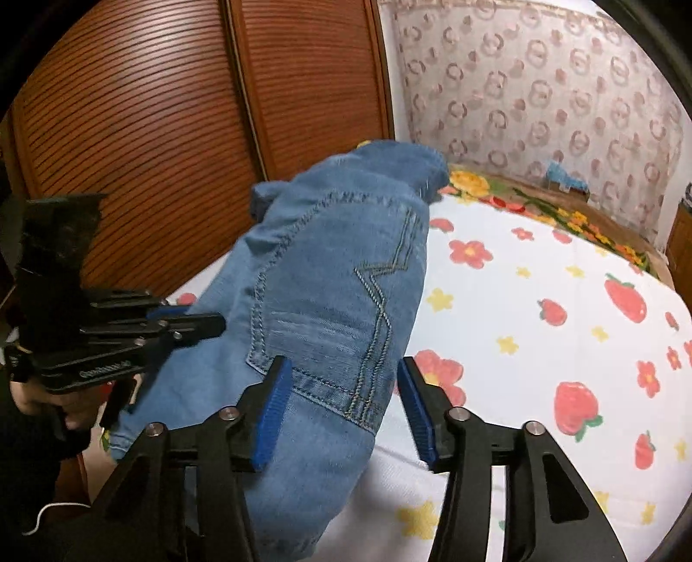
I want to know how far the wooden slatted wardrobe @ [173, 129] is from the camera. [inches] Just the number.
17.9
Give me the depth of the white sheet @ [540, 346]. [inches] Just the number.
8.5
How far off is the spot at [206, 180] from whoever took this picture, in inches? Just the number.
23.0
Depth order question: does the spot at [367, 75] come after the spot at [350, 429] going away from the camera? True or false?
true
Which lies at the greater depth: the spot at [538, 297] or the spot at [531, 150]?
spot at [531, 150]
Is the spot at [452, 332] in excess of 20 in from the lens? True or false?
false
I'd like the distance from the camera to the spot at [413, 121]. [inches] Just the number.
71.1
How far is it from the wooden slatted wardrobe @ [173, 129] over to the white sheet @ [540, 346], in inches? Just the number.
30.7
